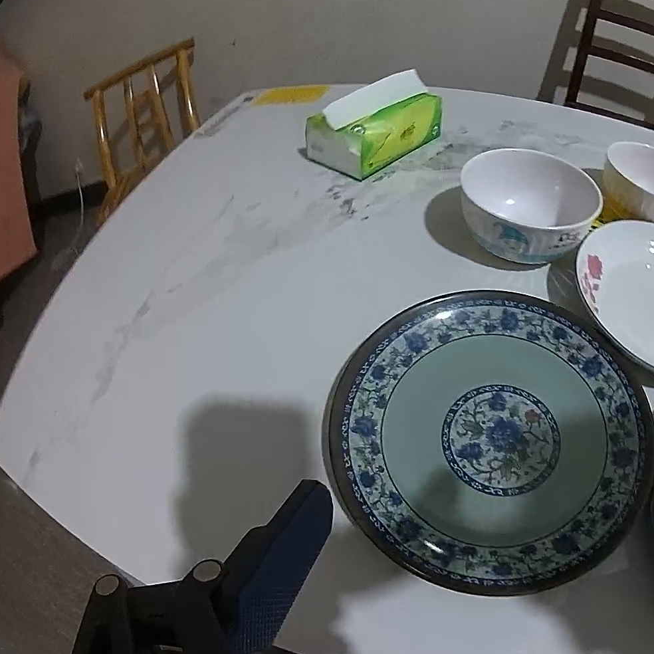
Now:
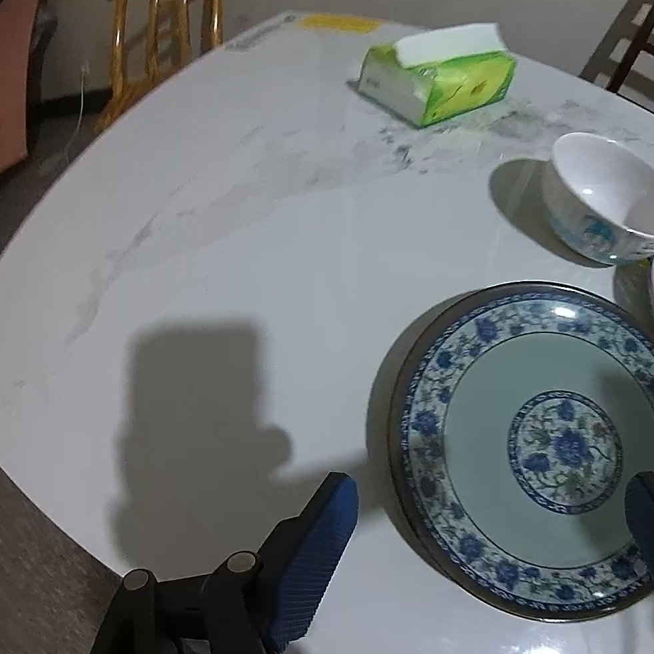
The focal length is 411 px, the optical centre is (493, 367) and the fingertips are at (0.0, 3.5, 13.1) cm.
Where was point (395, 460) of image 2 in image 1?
[335, 457]
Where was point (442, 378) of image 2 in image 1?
[378, 388]
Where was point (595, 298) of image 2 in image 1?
[518, 296]
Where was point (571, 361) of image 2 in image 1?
[501, 357]
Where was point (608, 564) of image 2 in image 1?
[549, 541]
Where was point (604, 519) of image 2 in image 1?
[543, 499]
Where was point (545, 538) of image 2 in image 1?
[482, 518]
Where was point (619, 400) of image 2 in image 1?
[552, 386]
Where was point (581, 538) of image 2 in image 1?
[519, 518]
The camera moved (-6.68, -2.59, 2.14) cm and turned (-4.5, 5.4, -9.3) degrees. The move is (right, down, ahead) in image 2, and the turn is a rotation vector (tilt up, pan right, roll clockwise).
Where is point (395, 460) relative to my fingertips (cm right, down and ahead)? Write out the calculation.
Match in image 1: (335, 457)
Lens distortion: too large to triangulate
Estimated depth ~ 18.7 cm
Right of the camera ~ -4.6 cm
Down from the camera ~ 4.4 cm
Offset = (right, down, depth) - fingertips = (-4.6, 4.4, 18.7) - (0.0, 3.5, 13.1) = (-4.6, 0.9, 5.6) cm
If I closed now, would that point be between the fingertips? no
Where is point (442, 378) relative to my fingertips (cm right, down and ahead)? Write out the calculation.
Match in image 1: (378, 388)
Lens distortion: small
Without the rotation = (378, 388) rotated by (4.5, -5.4, 9.3) degrees = (336, 333)
Disparity in x = 336 - 442 = -106 px
Pixels from centre = 336 - 493 = -157 px
Depth = (focal length * move right - pixels from centre * move ahead) / disparity = (411 * (-6.68) - (-157) * 2.14) / (-106) = (-2745.48 - (-335.98)) / (-106) = -2409.5 / (-106) = 22.7 cm
Right of the camera = (x - centre x) * depth / focal length = (442 - 493) * 22.7 / 411 = -2.8 cm
Down from the camera = (y - centre y) * depth / focal length = (378 - 367) * 22.7 / 411 = 0.6 cm
Offset = (right, down, depth) - fingertips = (-2.8, 0.6, 22.7) - (0.0, 3.5, 13.1) = (-2.8, -2.9, 9.6) cm
If I closed now, would that point be between the fingertips? no
